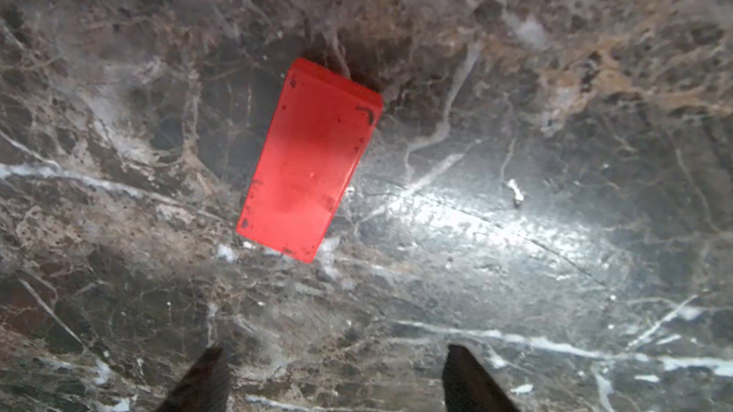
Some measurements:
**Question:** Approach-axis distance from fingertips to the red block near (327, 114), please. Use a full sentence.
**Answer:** Projected onto the approach axis, the distance from the fingertips to the red block near (327, 114) comes to 1.6 in.

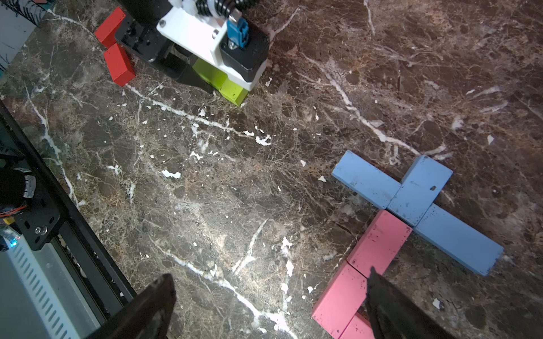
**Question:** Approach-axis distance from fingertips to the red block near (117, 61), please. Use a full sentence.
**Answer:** Projected onto the approach axis, the distance from the fingertips to the red block near (117, 61) comes to 11.1 in.

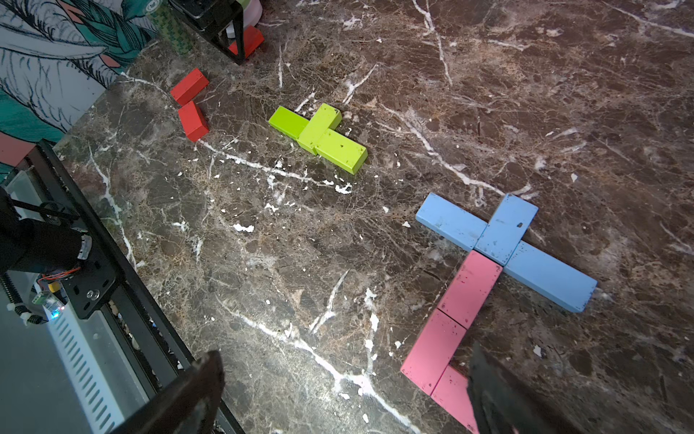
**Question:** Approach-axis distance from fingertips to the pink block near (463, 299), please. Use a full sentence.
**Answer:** Projected onto the approach axis, the distance from the fingertips to the pink block near (463, 299) comes to 4.1 in.

